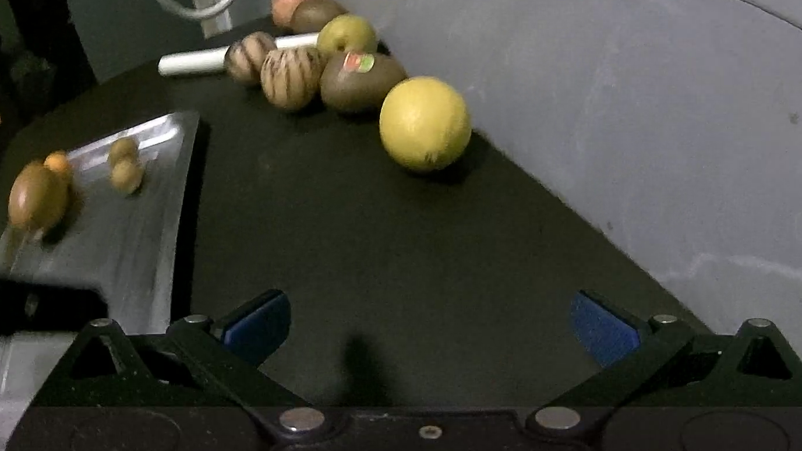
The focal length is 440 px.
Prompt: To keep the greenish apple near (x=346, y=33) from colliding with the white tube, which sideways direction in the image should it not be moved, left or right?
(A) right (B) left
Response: (B) left

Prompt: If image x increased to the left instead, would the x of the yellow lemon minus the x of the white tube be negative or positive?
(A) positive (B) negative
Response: (B) negative

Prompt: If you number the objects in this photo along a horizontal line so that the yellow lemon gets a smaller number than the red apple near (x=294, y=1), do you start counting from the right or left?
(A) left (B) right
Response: (B) right

